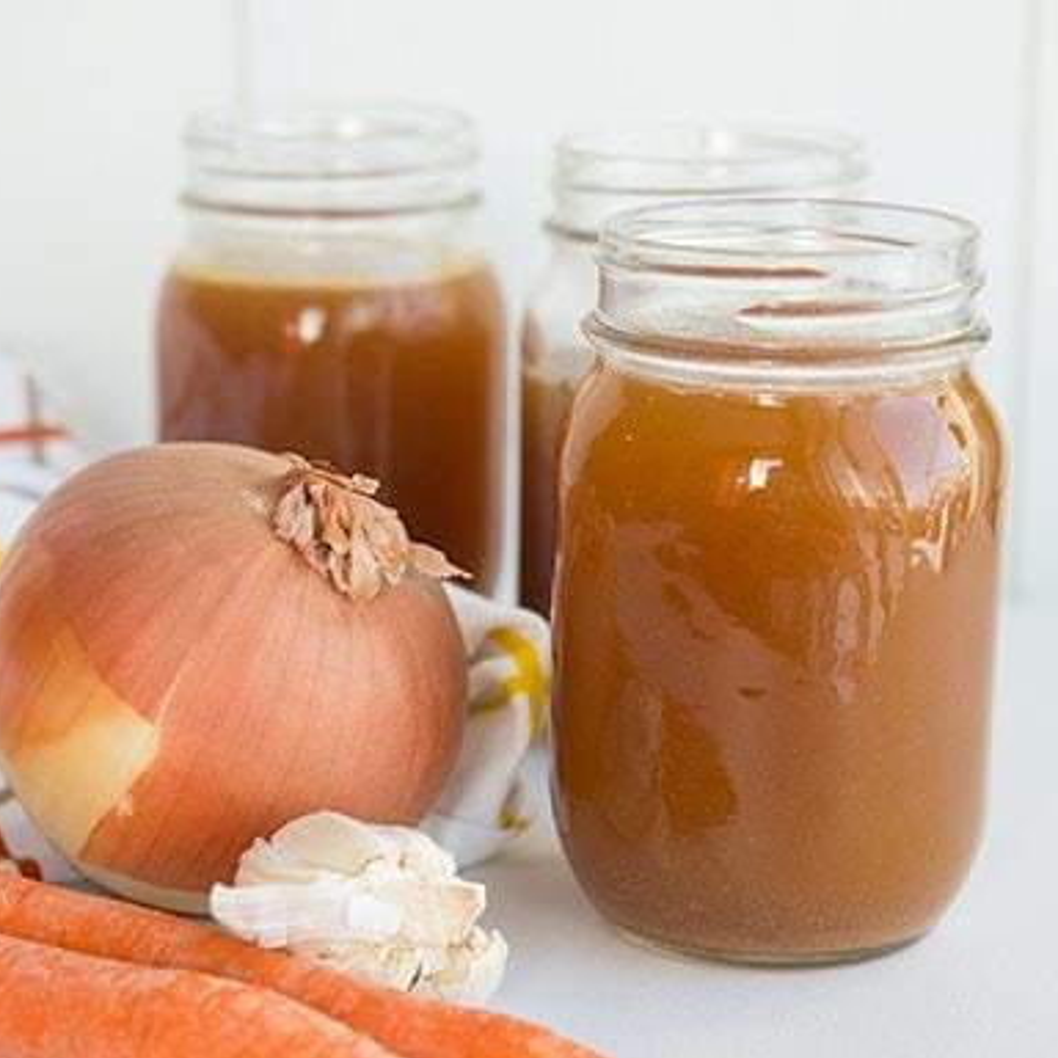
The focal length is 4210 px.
the glass mason jar at (775, 579) grip opening (mm):
76
length of the glass mason jar at (775, 579) (mm):
132
d(the yellow onion at (213, 665), the orange carrot at (48, 905)) (mm):
52
